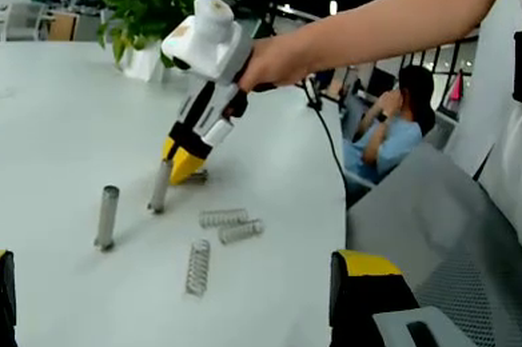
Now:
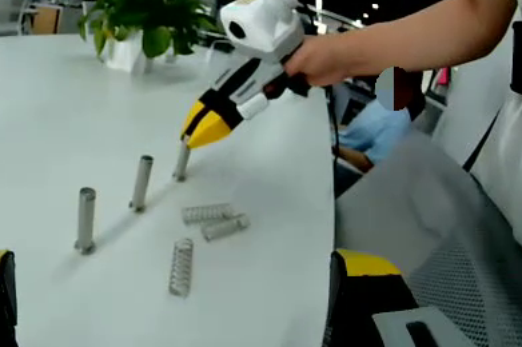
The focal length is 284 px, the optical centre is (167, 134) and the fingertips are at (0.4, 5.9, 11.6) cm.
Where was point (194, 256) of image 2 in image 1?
[210, 258]
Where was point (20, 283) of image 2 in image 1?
[22, 283]
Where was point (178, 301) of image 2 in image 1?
[193, 301]
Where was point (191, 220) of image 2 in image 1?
[208, 224]
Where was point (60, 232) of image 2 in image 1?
[77, 232]
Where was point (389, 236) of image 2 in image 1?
[398, 245]
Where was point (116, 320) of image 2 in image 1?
[133, 317]
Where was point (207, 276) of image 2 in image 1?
[222, 279]
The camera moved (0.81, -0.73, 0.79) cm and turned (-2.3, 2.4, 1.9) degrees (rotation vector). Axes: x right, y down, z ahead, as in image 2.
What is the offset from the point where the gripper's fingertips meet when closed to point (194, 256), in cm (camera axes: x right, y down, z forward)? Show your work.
Match in image 1: (210, 258)
Lens distortion: small
Corrected for the turn = (210, 258) rotated by (2.3, -2.4, -1.9) degrees = (201, 243)
Shift in y = 243 - 256 = -13 px
Pixels from centre = 243 - 134 = 109 px
Depth = (focal length · move down - pixels from centre · move ahead) / shift = (284 · (-0.73) - 109 · 0.79) / (-13) = (-207.32 - 86.11) / (-13) = -293.43 / (-13) = 22.6 cm
Right of the camera ≈ 2.3 cm
Down from the camera ≈ 10.4 cm
From the fingertips = (right, down, depth) - fingertips = (2.3, 10.4, 22.6) - (0.4, 5.9, 11.6) = (1.9, 4.5, 11.0) cm
Would closing now pinch that exact spot? no
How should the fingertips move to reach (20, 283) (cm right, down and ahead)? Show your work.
Match in image 1: (22, 283)
Lens distortion: too large to triangulate
Depth by eye ≈ 16.1 cm
Right of the camera ≈ -10.4 cm
Down from the camera ≈ 10.6 cm
From the fingertips = (right, down, depth) - fingertips = (-10.4, 10.6, 16.1) - (0.4, 5.9, 11.6) = (-10.8, 4.7, 4.5) cm
Would closing now pinch that exact spot? no
